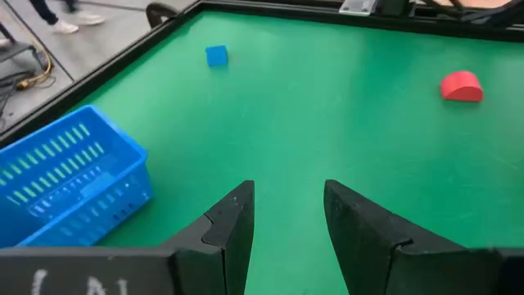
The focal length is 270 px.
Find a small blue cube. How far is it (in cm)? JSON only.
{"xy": [216, 56], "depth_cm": 39.1}
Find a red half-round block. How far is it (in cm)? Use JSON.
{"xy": [463, 86], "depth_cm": 28.7}
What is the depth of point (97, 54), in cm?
229.8
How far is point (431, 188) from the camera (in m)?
0.229
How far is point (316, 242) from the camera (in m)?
0.207
